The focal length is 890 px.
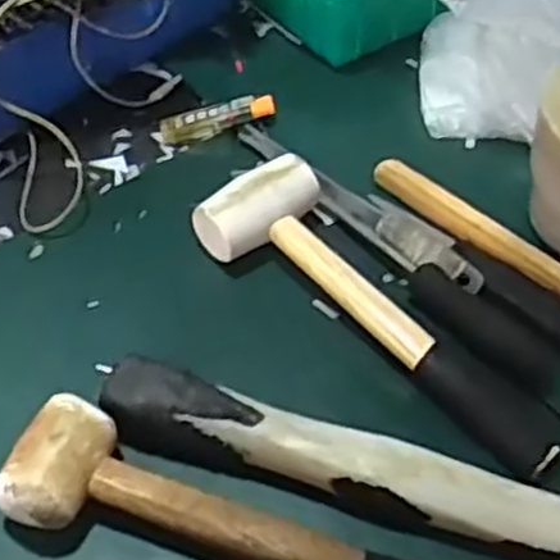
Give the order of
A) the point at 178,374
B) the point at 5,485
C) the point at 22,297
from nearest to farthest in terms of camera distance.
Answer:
the point at 5,485
the point at 178,374
the point at 22,297

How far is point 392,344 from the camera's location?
53.2 cm

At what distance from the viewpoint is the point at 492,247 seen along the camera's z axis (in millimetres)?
575

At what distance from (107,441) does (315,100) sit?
356mm

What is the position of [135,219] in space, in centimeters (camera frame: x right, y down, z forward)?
(-9.9, -4.2, 61.1)

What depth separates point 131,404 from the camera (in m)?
0.48

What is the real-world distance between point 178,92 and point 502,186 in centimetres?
26.5

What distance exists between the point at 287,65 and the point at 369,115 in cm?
9.0

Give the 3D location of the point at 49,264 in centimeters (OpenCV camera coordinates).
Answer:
(-14.9, -1.1, 58.7)

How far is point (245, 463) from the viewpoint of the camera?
0.49 metres

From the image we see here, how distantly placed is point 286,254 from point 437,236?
0.10 meters

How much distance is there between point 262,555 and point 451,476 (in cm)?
10.1

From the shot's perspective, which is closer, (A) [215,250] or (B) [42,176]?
(A) [215,250]

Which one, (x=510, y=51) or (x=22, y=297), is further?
(x=510, y=51)

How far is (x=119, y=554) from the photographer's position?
46.6 cm

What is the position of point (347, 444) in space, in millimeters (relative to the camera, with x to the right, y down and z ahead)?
(36, 85, 472)

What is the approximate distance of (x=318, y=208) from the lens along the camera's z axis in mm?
614

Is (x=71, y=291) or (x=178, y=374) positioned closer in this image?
(x=178, y=374)

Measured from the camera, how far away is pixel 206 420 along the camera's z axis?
47.7 cm

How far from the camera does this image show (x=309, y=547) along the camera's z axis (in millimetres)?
443

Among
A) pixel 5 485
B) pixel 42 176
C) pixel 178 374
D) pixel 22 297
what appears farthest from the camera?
pixel 42 176

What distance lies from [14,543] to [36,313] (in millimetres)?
144

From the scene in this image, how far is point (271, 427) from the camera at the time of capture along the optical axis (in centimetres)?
47.9
